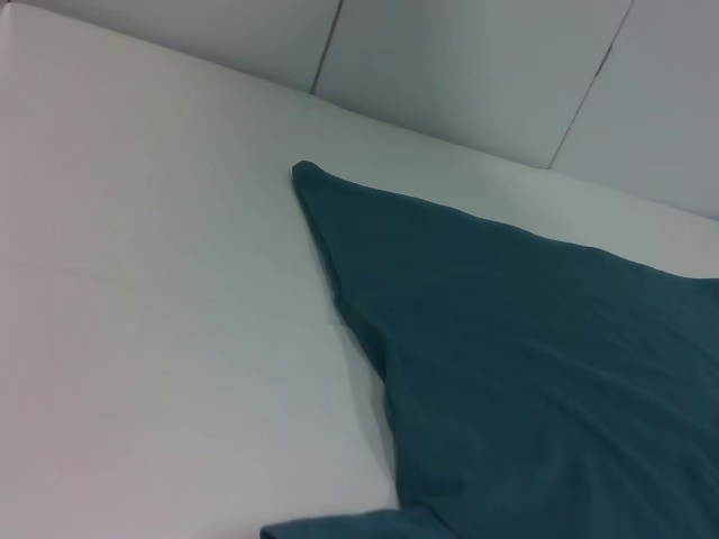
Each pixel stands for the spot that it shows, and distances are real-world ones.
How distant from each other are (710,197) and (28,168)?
111.4 cm

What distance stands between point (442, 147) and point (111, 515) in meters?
0.798

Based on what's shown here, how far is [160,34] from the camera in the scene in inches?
34.74

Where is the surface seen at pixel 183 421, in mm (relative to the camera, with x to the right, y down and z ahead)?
(-76, 67, 311)

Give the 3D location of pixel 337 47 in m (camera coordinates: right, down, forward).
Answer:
(-0.020, -0.310, 0.940)

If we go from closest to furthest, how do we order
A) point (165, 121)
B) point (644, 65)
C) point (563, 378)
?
point (563, 378)
point (165, 121)
point (644, 65)

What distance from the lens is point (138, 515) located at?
260 mm

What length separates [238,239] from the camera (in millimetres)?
490

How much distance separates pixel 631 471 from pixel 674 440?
0.232ft

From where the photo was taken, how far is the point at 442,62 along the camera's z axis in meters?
0.976

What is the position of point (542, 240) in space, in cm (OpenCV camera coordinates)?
(20.4, -3.6, 73.9)

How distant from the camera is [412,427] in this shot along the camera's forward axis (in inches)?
13.98

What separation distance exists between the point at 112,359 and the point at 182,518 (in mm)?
97

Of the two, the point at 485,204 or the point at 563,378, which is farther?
the point at 485,204

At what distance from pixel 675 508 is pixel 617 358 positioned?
0.171 meters

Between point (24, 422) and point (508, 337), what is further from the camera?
point (508, 337)

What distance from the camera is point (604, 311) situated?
0.623 metres

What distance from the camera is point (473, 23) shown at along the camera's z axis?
37.73 inches

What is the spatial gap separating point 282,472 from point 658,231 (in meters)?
0.840

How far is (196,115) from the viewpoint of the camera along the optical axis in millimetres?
705

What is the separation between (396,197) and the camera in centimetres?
68.1

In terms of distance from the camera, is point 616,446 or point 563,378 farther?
point 563,378

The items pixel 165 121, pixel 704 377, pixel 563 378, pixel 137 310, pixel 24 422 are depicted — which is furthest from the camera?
pixel 165 121
